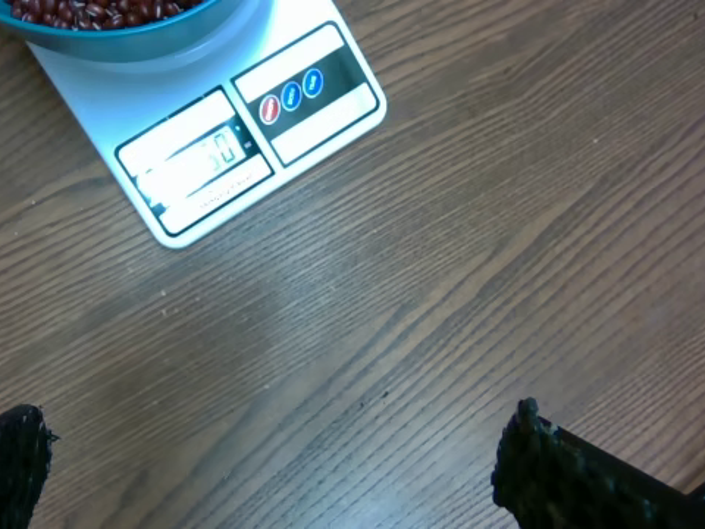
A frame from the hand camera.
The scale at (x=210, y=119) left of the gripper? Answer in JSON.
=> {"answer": true}
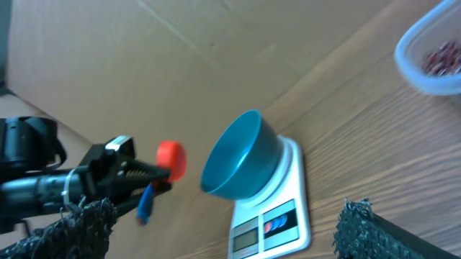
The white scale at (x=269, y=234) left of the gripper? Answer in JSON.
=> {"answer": false}
